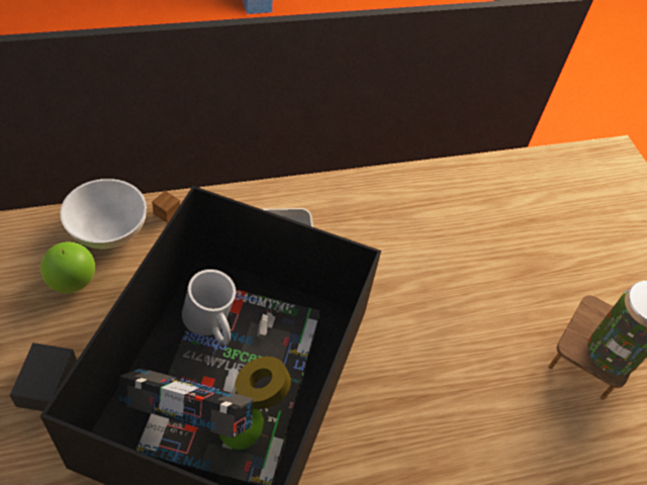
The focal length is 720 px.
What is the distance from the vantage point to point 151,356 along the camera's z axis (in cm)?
109.0

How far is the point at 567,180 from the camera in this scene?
1.41 meters

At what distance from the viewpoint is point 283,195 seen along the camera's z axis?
51.83 inches

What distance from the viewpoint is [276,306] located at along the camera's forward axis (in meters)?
1.10

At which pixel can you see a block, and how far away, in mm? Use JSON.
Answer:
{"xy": [41, 375], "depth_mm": 1016}

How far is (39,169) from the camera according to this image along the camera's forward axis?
61.47 inches

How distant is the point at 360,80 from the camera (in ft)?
5.21

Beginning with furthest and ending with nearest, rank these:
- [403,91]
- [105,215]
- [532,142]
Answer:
[532,142] → [403,91] → [105,215]

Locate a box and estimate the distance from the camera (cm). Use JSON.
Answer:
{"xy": [186, 402], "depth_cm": 90.1}

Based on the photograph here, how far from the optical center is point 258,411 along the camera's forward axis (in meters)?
0.94

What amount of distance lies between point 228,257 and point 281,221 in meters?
0.16

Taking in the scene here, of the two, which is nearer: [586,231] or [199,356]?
[199,356]

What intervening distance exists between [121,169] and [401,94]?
2.158 feet

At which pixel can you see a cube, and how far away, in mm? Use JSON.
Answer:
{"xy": [165, 206], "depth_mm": 1231}

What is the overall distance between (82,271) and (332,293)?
389 mm

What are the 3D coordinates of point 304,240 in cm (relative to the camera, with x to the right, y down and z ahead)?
(-2.8, -0.2, 108.4)

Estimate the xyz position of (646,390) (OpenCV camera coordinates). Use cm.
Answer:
(51.0, 23.4, 114.0)

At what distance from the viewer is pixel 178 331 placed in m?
1.12

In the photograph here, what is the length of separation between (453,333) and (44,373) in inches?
24.54

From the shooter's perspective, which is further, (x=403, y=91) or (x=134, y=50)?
(x=403, y=91)
